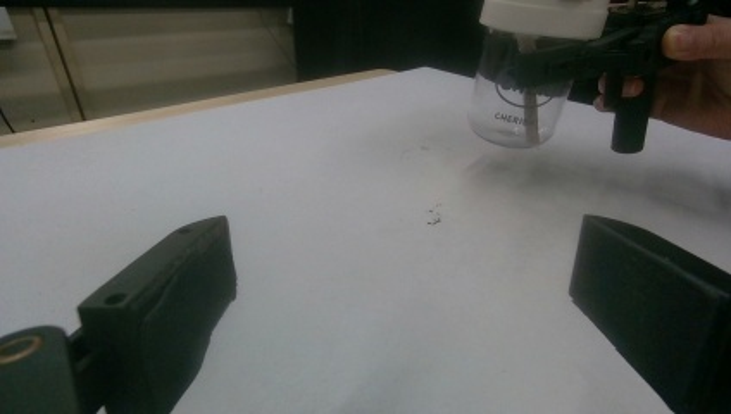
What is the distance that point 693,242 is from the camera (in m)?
0.265

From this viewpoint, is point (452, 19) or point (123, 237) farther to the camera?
point (452, 19)

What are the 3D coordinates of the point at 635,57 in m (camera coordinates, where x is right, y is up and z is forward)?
(0.173, 0.095, 0.236)

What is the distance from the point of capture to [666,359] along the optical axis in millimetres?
66

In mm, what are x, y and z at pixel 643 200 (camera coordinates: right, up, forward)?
(237, 4, 313)

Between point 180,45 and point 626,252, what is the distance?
1.662 metres

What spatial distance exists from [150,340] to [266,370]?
0.105 meters

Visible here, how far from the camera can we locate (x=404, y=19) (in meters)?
0.837

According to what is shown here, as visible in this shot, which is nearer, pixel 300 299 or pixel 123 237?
pixel 300 299

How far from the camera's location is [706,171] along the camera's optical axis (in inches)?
14.73

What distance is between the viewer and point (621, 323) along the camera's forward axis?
0.076 metres

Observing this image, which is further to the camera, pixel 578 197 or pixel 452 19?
pixel 452 19

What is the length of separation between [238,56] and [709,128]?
5.480 feet

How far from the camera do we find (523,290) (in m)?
0.208

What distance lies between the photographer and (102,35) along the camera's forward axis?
1220 mm

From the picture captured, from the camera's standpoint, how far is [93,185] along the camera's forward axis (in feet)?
0.898

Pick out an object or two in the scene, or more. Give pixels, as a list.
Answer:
- clear jar (519,99)

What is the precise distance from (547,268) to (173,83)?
5.262ft
